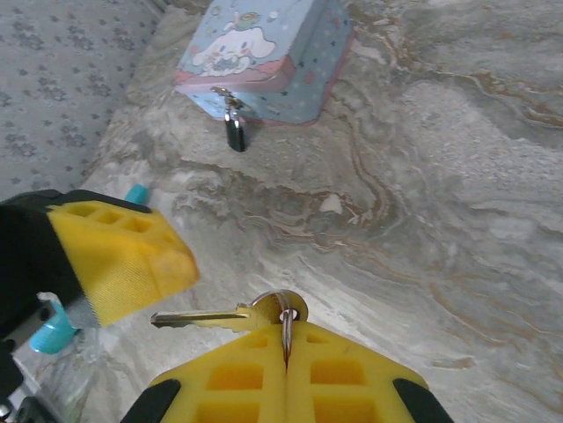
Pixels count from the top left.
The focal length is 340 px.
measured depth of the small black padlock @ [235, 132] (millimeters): 381
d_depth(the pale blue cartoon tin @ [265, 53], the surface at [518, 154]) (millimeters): 81
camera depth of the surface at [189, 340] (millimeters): 336
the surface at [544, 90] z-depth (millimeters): 238
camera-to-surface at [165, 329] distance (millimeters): 360
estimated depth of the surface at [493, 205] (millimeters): 229
